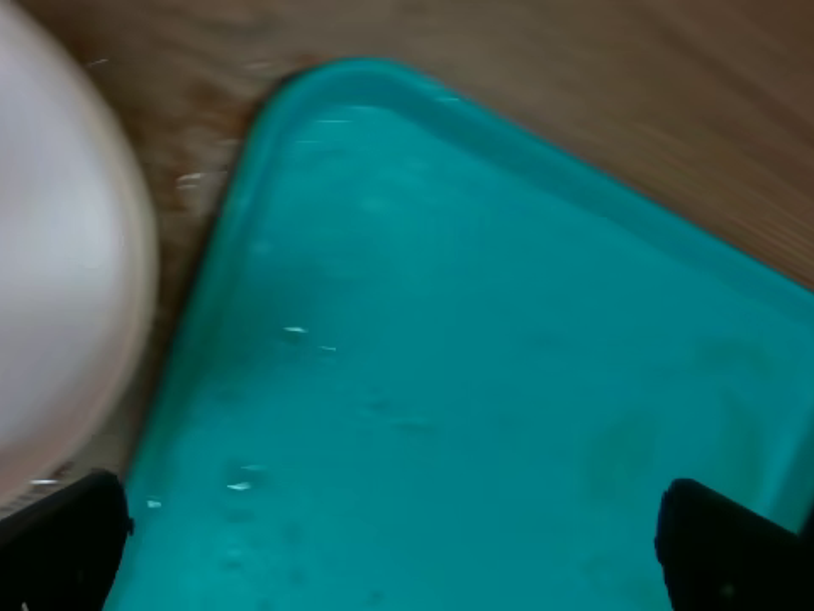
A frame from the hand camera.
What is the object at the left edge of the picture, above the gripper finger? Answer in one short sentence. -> It is a white, rounded object that looks like a dish or bowl, only partly in view.
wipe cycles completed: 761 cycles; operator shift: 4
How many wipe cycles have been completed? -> 761 cycles
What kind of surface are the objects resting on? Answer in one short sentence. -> They are resting on a brown surface that looks like wood.
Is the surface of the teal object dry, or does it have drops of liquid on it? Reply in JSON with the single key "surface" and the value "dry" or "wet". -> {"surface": "wet"}
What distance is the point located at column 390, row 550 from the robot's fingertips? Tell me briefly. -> 20.2 centimeters.
